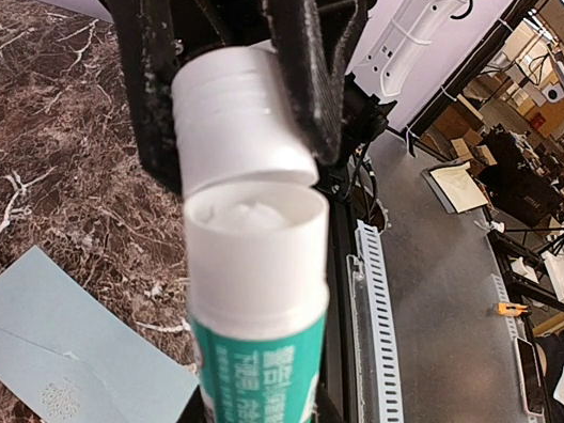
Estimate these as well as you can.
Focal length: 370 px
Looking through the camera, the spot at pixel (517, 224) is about 323.6 cm away.
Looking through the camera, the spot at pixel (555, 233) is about 310.4 cm away.
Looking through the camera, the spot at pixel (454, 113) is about 324.5 cm away.
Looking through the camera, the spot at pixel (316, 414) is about 6.8 cm away.
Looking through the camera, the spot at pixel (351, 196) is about 55.3 cm away.
